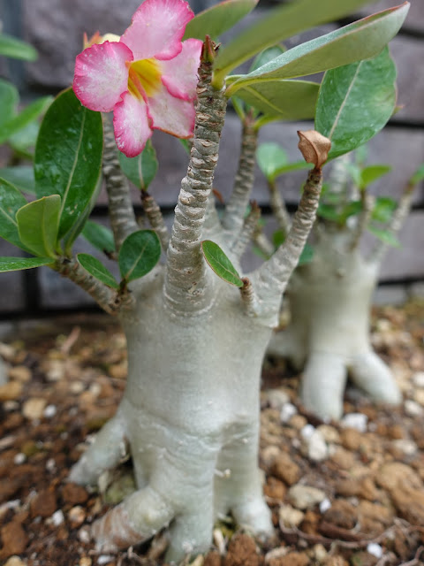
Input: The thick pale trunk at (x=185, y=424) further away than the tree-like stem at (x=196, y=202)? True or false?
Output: true
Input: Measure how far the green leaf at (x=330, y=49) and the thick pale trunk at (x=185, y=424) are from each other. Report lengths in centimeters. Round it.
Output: 16 centimeters
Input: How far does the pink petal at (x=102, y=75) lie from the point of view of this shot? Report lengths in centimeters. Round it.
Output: 23 centimeters
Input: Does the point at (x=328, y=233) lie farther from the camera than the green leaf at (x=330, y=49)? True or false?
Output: true
